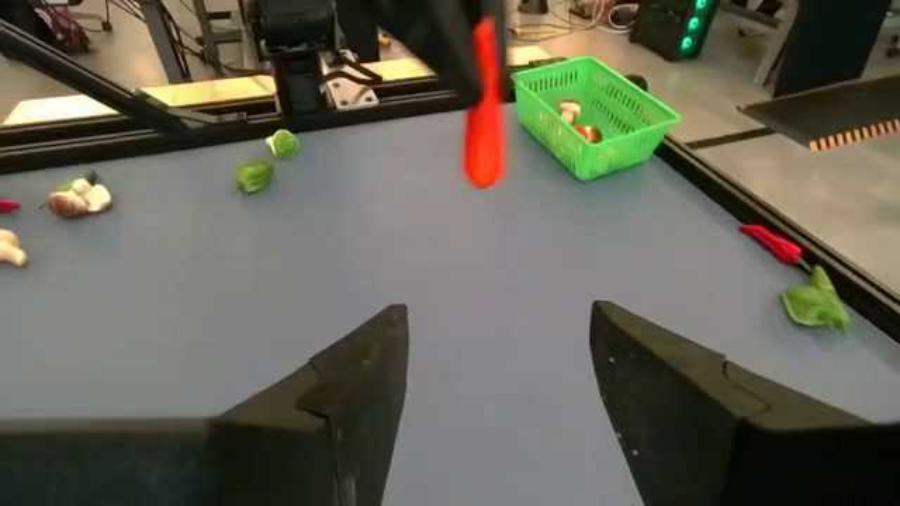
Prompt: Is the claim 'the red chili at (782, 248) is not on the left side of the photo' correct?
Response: yes

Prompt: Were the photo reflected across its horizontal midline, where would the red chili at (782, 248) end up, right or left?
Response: right

